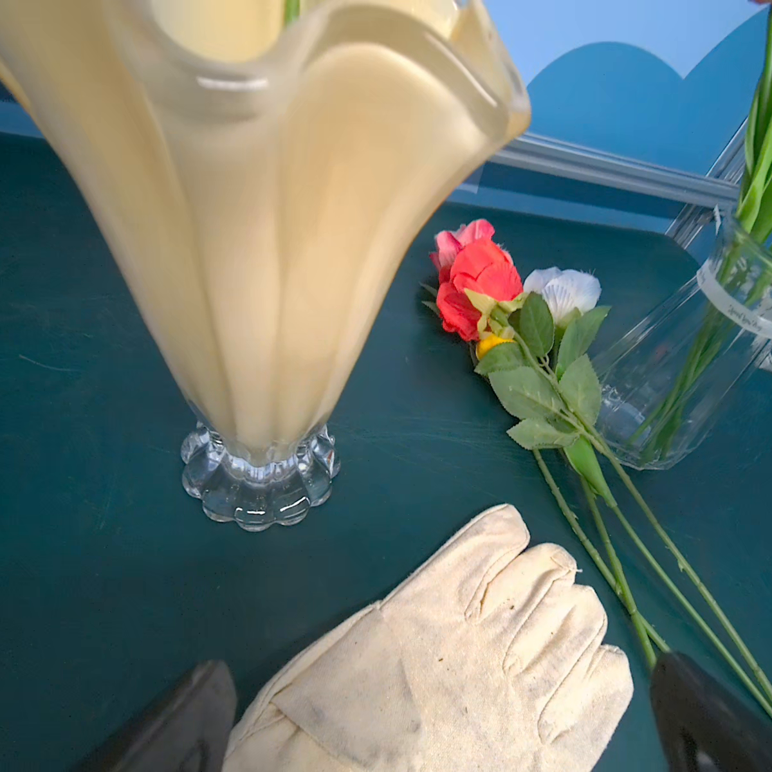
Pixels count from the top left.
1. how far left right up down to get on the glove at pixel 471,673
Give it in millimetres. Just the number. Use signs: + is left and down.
-14, +134
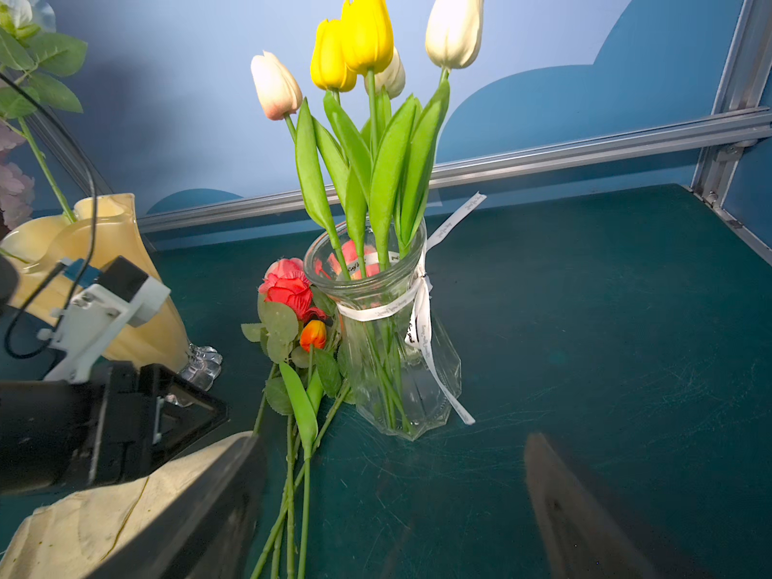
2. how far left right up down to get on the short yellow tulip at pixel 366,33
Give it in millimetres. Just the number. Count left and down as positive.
+16, -124
